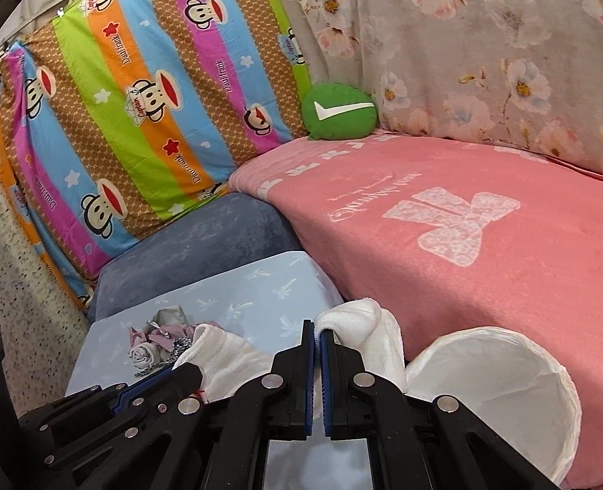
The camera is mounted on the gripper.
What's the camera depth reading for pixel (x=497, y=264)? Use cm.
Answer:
32.4 cm
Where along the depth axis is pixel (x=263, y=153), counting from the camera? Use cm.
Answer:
115.5 cm
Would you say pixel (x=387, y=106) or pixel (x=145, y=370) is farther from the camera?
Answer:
Pixel (x=387, y=106)
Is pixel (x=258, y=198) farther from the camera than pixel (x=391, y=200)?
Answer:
Yes
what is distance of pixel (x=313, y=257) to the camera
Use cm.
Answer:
72.4 cm
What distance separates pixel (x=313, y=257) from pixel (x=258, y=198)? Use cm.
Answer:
34.5 cm
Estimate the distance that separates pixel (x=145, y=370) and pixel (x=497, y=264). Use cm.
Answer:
58.1 cm
